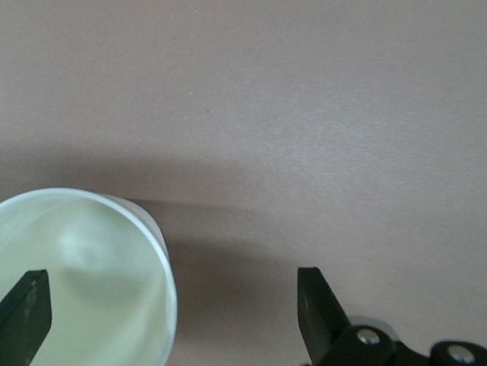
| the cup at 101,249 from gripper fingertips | 0.060 m |
